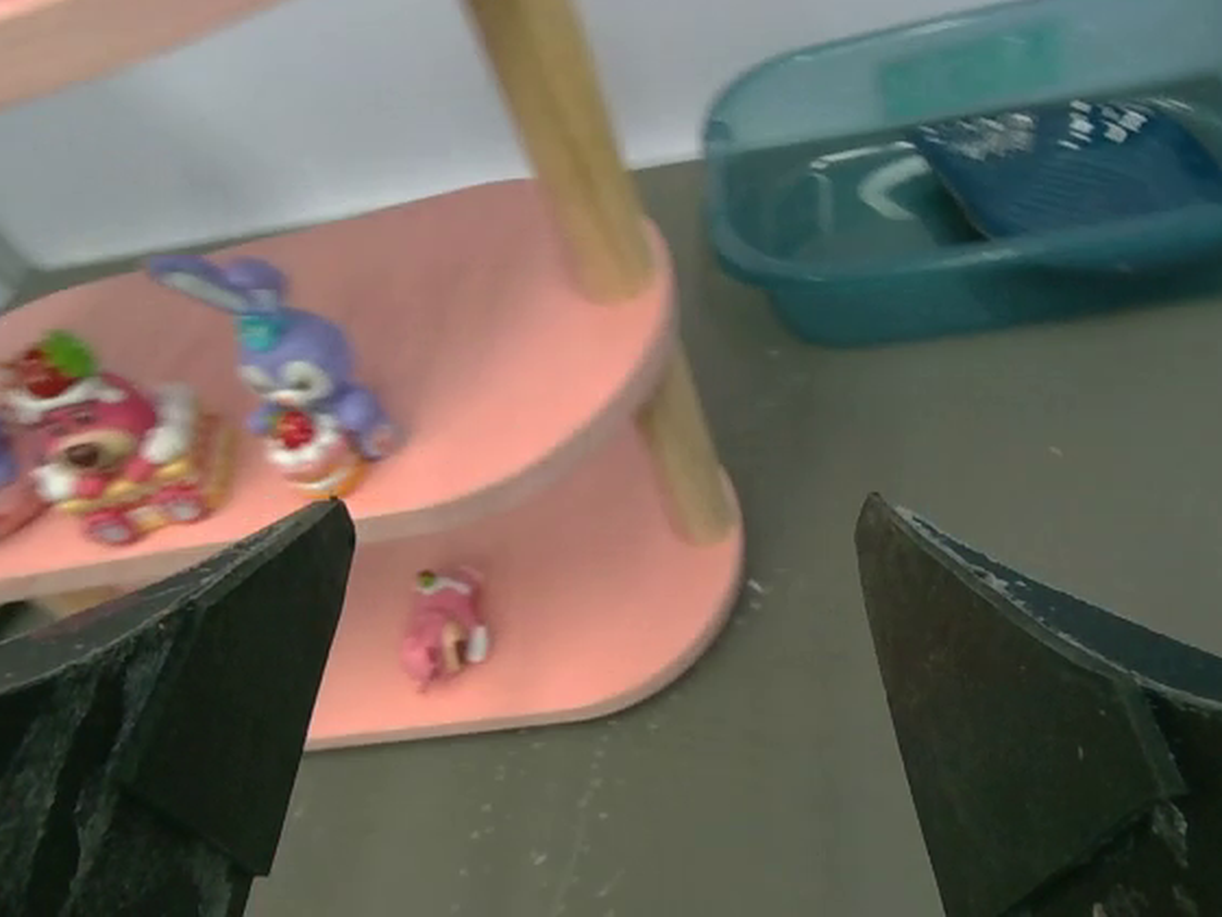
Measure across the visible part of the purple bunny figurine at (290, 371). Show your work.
Actual size ≈ 7.9 cm
Edges: (220, 263), (359, 477)
Size in the image = √((359 − 220)² + (477 − 263)²) = 255 px
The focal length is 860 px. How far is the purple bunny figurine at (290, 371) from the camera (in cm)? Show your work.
Distance from the camera = focal length × actual size ÷ size in the image = 860 × 7.9 ÷ 255 = 26.6 cm
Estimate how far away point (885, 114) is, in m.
0.64
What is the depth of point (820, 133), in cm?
64.3
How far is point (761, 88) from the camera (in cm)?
61.7
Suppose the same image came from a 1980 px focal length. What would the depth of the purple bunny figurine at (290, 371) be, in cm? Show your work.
Distance from the camera = focal length × actual size ÷ size in the image = 1980 × 7.9 ÷ 255 = 61.3 cm
